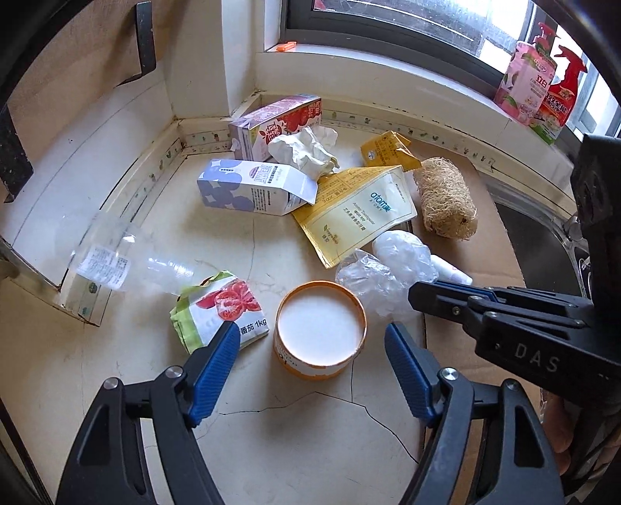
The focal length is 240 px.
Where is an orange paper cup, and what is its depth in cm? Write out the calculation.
Location: (320, 330)
Endpoints: (275, 324), (366, 336)
Size in the image = sqrt((366 - 275)^2 + (336 - 324)^2) = 92 px
Actual size ≈ 5.0 cm
Distance from the camera = focal length * actual size / size in the image = 240 * 5.0 / 92 = 13.0 cm
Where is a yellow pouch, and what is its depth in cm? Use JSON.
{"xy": [357, 209], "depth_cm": 19.7}
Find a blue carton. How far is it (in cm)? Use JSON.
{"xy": [252, 186], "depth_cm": 19.6}
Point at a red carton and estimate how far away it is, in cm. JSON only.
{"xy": [280, 124], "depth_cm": 24.4}
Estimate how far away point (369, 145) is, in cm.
24.4
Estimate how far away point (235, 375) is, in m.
0.150
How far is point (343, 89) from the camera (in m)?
0.293
